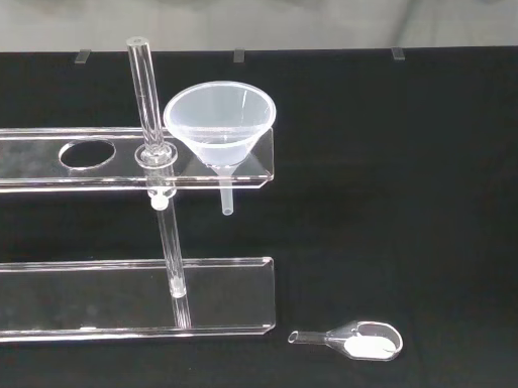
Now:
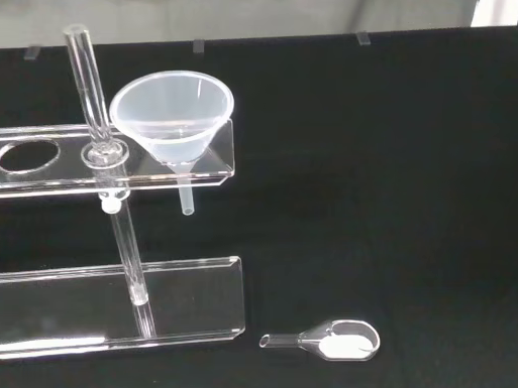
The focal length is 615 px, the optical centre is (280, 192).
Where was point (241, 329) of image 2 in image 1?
[272, 325]
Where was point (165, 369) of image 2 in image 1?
[199, 358]
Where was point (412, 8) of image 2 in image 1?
[447, 24]
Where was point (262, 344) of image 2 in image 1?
[290, 339]
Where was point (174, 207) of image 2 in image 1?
[211, 207]
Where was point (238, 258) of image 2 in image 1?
[271, 259]
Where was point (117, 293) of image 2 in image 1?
[158, 286]
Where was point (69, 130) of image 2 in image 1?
[124, 132]
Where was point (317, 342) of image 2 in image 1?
[343, 341]
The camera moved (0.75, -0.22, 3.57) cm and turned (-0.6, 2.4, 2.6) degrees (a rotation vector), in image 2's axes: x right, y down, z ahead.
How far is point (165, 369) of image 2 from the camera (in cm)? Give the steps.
Match in image 1: (199, 358)
Lens distortion: small
With the camera's turn undone = (199, 358) rotated by (0.6, -2.4, -2.6) degrees = (180, 356)
Disparity in x = 180 - 165 = 15 px
Pixels from centre = 180 - 280 = -100 px
Depth = (focal length × move right - pixels from centre × move ahead) / disparity = (615 × 0.75 - (-100) × 3.57) / 15 = (461.25 - (-357)) / 15 = 818.25 / 15 = 54.5 cm
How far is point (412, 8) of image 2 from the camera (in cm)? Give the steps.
Match in image 1: (447, 24)
Lens distortion: small
With the camera's turn undone = (447, 24) rotated by (0.6, -2.4, -2.6) degrees = (412, 12)
Disparity in y = 12 - 8 = 4 px, too small to triangulate
Depth by eye ≈ 130.3 cm
